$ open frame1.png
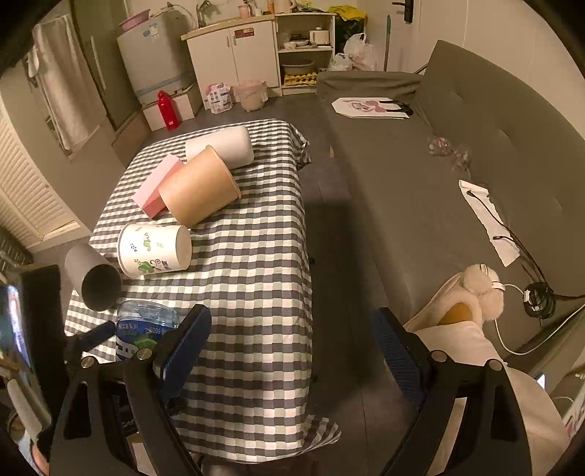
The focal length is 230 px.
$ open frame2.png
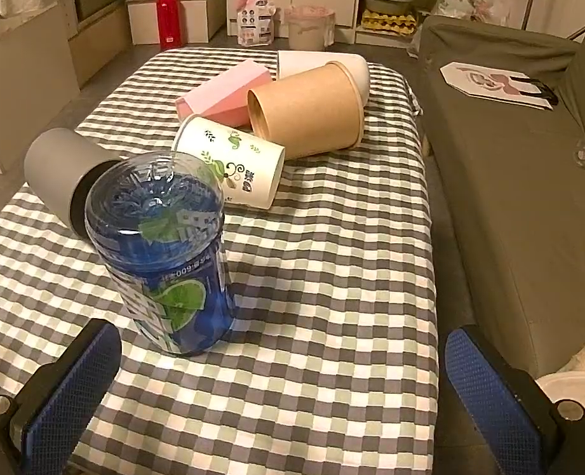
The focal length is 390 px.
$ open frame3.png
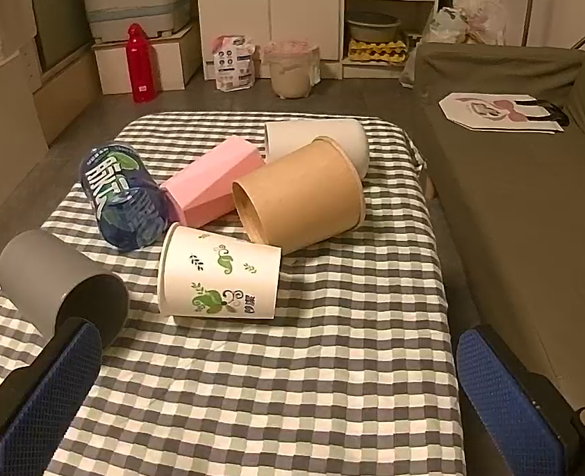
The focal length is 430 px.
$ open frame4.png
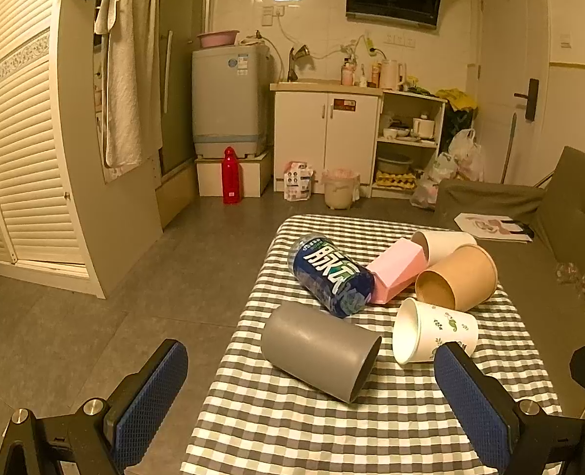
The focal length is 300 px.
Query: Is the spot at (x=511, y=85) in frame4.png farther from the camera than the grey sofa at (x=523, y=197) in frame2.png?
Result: yes
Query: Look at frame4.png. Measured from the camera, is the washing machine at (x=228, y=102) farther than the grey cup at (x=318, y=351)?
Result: yes
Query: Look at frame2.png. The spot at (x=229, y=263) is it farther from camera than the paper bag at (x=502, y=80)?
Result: no
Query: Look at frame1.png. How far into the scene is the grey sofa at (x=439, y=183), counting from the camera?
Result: approx. 59.5 cm
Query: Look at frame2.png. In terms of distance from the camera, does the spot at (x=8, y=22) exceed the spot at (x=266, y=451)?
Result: yes
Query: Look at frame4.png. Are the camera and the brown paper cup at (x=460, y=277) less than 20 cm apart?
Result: no
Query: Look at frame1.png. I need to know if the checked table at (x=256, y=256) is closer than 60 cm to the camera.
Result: yes
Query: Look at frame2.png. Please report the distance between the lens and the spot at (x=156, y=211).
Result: approx. 17.6 cm
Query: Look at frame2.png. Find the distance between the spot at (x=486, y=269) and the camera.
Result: approx. 62.6 cm
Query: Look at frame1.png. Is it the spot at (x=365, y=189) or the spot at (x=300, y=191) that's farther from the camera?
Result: the spot at (x=365, y=189)
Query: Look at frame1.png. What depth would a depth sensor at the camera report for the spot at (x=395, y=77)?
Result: approx. 81.2 cm
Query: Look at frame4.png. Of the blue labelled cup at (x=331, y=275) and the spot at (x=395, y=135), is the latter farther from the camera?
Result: yes
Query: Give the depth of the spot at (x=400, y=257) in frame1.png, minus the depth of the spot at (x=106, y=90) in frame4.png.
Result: -48.8 cm
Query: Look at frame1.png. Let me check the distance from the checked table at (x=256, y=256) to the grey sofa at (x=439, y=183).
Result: approx. 65.0 cm
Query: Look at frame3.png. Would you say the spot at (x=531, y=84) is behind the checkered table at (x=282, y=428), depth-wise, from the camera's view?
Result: yes
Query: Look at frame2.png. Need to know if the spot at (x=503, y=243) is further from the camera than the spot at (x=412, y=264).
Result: yes
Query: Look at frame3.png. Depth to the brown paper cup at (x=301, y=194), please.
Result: approx. 33.5 cm
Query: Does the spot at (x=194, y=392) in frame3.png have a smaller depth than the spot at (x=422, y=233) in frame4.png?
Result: yes
